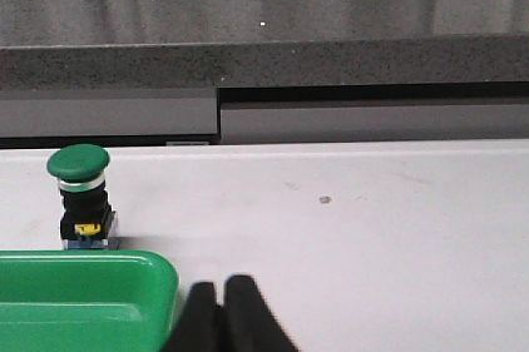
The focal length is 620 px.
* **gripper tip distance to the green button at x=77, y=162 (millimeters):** 277
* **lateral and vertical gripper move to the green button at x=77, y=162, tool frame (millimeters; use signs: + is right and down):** [-90, 64]
